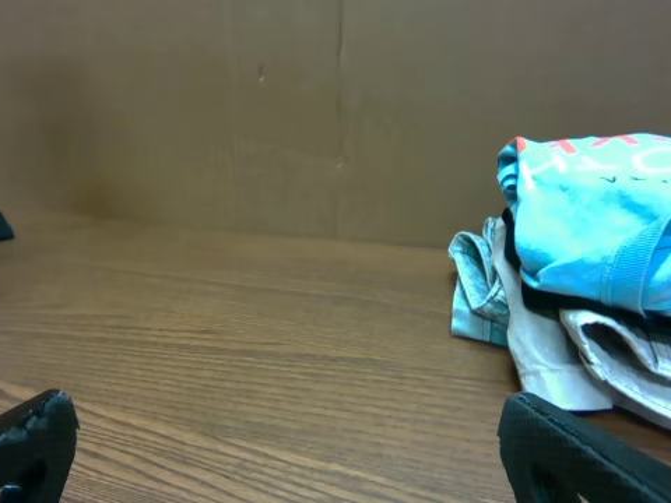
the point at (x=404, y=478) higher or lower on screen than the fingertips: lower
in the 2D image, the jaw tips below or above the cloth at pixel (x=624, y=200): below
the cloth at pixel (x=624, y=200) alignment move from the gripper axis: right by 227 mm / down by 25 mm
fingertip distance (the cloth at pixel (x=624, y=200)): 318 mm
